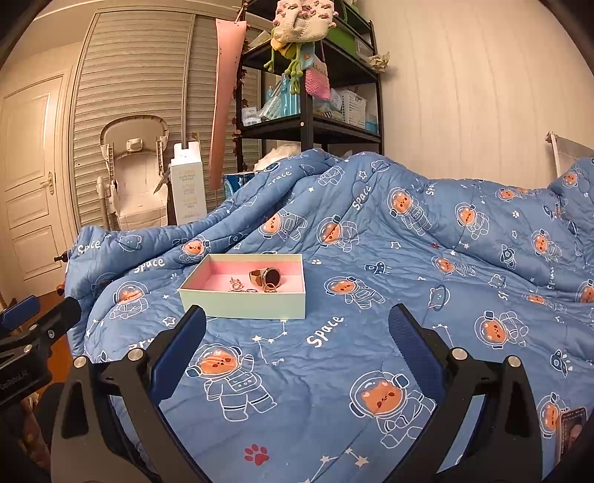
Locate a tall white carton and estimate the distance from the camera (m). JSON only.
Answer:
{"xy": [188, 183], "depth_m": 0.698}

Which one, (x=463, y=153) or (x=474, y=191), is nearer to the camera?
(x=474, y=191)

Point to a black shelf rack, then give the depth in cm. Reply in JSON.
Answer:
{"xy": [308, 111], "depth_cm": 78.5}

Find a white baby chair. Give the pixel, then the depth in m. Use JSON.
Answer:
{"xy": [136, 174], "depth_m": 1.178}

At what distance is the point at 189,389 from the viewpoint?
0.19 meters

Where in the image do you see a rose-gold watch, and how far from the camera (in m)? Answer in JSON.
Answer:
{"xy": [268, 277], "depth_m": 0.411}

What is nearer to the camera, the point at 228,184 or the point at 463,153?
the point at 228,184

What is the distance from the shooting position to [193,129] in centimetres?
145.6

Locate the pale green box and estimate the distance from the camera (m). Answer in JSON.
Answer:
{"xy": [243, 306], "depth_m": 0.325}

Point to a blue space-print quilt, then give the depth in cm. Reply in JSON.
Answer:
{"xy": [408, 260], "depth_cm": 48.3}

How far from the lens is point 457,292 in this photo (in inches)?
12.90

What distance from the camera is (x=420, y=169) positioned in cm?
123.3

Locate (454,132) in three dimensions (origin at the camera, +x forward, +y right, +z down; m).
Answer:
(0.997, 0.927, -0.631)

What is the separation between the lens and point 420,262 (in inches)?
18.55

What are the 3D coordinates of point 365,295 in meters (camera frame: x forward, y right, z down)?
(0.383, 0.122, 0.098)

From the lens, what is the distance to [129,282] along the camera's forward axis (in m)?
0.35

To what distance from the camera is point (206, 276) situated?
0.44 metres

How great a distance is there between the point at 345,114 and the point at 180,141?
1.16 meters

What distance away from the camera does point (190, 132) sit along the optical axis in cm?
144.3

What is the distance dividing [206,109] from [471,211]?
5.965 feet

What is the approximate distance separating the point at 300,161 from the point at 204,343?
57.8cm

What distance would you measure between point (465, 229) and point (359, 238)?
0.28 m
